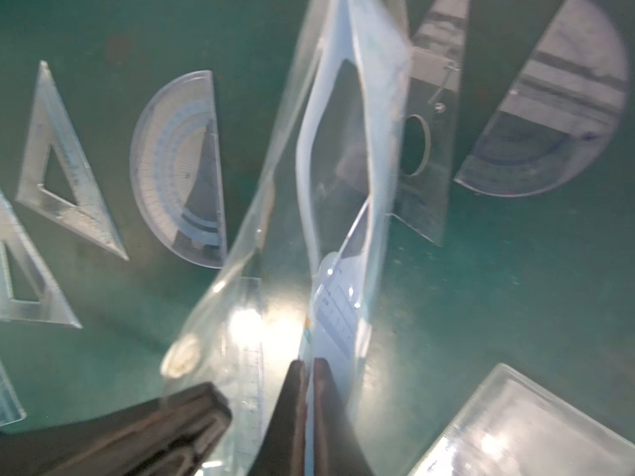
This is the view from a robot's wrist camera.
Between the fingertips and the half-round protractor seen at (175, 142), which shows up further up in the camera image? The half-round protractor seen at (175, 142) is further up in the camera image.
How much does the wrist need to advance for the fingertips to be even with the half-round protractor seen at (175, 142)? Approximately 0.11 m.
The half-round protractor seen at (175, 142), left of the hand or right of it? My answer: left.
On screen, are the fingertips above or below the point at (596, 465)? In the shot, the fingertips are above the point at (596, 465).
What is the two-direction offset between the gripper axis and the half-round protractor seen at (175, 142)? Go 0.08 m to the left and 0.05 m up.
